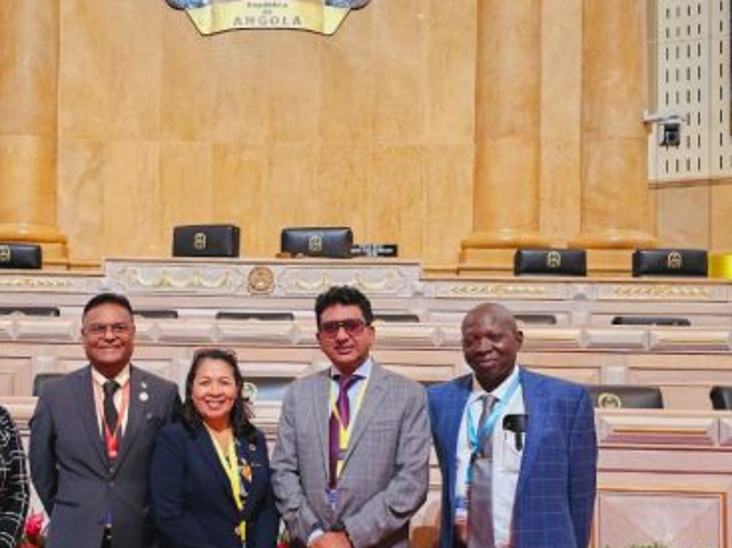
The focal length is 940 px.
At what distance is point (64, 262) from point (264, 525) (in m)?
9.76

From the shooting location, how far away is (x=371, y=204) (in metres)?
13.1

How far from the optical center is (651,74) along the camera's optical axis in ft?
45.4

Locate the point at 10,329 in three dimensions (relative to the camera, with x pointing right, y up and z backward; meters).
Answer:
(-2.38, -0.37, -6.10)

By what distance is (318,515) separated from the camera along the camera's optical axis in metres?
2.63

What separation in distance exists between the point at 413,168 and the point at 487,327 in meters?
10.6

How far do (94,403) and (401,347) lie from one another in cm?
383

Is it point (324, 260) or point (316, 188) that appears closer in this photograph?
point (324, 260)

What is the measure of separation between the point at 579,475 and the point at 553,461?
0.38 ft

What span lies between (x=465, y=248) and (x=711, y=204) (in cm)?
363

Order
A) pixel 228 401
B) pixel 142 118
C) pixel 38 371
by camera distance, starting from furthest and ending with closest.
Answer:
pixel 142 118 → pixel 38 371 → pixel 228 401

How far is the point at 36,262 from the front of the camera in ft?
32.1

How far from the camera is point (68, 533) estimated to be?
8.42 ft

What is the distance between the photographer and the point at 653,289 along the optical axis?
378 inches

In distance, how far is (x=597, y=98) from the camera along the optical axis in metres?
12.9

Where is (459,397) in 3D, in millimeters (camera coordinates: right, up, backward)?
(272, -366, -2812)

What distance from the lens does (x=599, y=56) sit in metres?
12.9

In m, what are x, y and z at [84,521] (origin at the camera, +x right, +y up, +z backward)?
(-0.80, -0.70, -2.57)

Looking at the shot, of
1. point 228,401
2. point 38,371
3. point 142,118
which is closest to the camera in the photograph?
point 228,401

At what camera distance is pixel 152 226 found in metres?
12.8

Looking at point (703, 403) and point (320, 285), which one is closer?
point (703, 403)

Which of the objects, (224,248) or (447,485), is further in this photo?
(224,248)

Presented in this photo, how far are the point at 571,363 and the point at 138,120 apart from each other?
8.19 meters
